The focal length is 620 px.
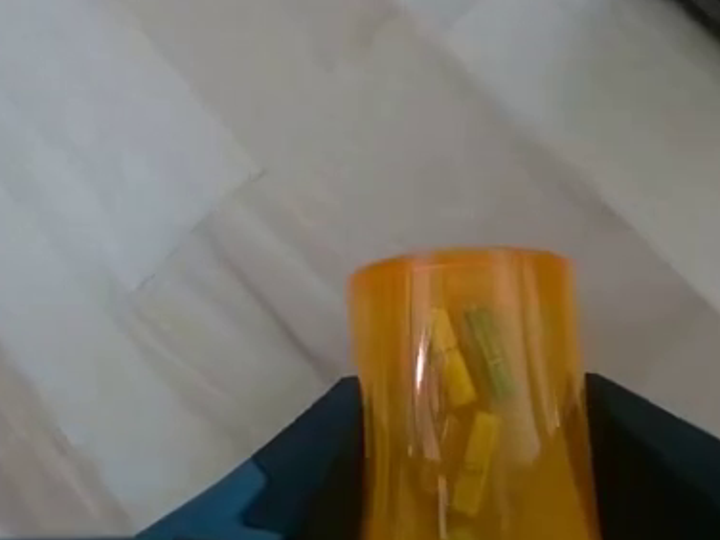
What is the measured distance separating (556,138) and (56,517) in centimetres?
10.7

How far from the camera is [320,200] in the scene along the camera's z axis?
0.354 ft

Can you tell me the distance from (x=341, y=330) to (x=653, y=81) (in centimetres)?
6.7

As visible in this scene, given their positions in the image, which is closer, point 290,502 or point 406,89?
point 290,502

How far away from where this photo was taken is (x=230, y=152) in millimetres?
112

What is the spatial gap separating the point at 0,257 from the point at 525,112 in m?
0.10

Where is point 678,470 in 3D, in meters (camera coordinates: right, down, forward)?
(0.037, 0.023, 0.067)

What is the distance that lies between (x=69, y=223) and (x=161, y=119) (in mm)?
25

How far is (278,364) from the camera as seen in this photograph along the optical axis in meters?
0.11

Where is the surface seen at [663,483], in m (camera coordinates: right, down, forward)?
(0.036, 0.025, 0.070)

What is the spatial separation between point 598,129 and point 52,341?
3.99 inches

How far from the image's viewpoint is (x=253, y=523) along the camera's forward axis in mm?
60

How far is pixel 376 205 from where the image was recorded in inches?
4.18

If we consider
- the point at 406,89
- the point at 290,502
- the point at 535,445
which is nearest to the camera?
the point at 290,502

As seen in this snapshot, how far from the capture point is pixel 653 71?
100mm

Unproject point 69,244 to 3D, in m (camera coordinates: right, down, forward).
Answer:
(-0.051, -0.005, 0.115)

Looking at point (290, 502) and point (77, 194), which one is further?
point (77, 194)

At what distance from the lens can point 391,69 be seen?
10.8 cm

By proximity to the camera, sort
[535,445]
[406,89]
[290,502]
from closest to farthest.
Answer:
[290,502] < [535,445] < [406,89]

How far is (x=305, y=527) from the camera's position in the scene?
0.06 m

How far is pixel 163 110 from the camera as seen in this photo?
115 mm

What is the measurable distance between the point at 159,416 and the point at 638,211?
0.09 meters

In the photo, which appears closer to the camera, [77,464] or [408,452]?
[408,452]
